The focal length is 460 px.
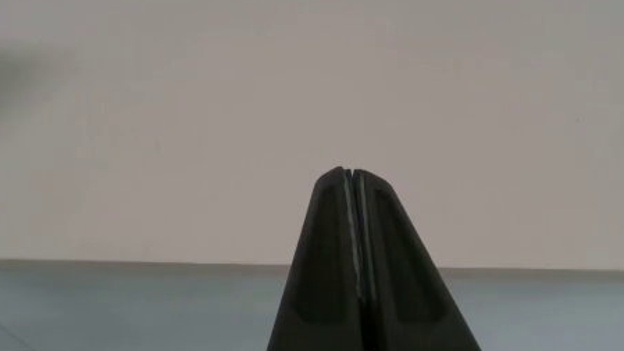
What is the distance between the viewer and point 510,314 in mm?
388

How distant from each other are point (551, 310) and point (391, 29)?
378mm

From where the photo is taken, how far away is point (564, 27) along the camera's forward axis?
1.867 feet

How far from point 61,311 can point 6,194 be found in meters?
0.13

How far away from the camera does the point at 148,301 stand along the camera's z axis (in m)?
0.42

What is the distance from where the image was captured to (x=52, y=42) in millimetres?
578

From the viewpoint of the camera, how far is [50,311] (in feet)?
1.46

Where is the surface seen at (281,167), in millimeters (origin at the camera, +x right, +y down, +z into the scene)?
(-29, -8, 425)

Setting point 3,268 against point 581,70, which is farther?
point 581,70

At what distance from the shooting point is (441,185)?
0.40m

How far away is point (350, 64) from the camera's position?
1.748ft

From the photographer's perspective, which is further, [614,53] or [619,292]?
[614,53]

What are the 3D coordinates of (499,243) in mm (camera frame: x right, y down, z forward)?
(149, 54, 359)

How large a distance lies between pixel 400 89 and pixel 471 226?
18.8 cm

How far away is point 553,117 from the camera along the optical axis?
17.89 inches

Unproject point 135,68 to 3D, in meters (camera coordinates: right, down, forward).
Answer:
(-0.207, -0.125, 0.537)

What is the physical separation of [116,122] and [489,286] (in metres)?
0.39

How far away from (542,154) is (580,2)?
320mm

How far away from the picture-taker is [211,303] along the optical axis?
41.1 centimetres

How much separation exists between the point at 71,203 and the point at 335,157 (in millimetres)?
241

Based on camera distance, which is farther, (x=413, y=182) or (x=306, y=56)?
(x=306, y=56)
